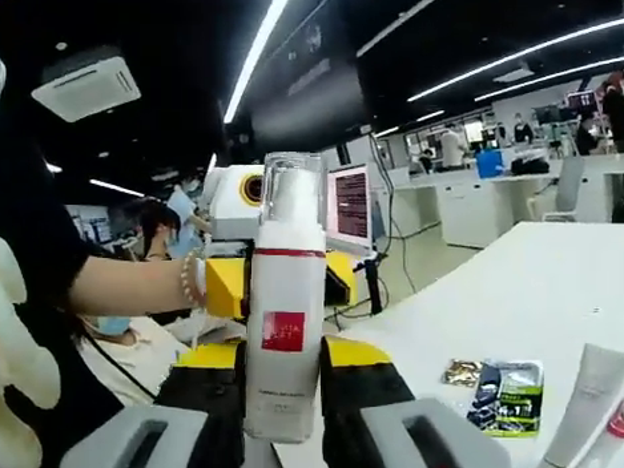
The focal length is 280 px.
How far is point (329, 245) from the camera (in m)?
0.930
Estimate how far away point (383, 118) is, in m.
5.223
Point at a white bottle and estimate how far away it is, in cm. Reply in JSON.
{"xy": [290, 262], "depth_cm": 10.2}
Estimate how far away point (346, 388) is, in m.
0.073
